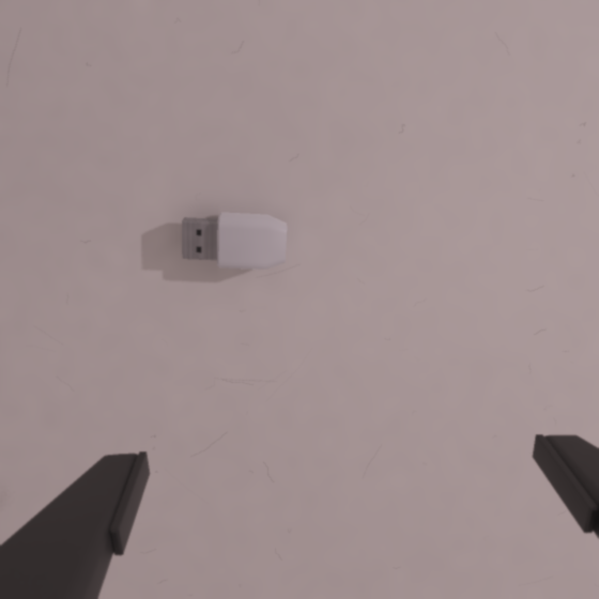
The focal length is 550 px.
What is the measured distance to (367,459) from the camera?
8.38 inches

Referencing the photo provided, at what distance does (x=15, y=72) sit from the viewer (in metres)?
0.159

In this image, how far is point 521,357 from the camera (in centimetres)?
20.1

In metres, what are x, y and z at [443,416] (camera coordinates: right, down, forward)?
(0.054, 0.044, 0.208)

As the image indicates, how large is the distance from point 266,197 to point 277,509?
0.124 metres

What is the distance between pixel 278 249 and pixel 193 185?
3.4 centimetres

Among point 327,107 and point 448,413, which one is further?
point 448,413

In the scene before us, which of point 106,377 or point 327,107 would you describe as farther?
point 106,377

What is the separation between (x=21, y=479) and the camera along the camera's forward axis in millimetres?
208

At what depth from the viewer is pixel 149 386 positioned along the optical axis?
197mm

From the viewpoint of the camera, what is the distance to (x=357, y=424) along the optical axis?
0.207 meters

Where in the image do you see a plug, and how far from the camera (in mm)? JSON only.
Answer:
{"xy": [235, 240], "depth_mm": 168}

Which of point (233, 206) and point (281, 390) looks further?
point (281, 390)

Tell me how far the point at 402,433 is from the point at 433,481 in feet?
0.088

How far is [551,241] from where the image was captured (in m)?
0.186

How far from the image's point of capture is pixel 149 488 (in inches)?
8.36

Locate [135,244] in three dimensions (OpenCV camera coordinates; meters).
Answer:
(-0.053, -0.018, 0.179)
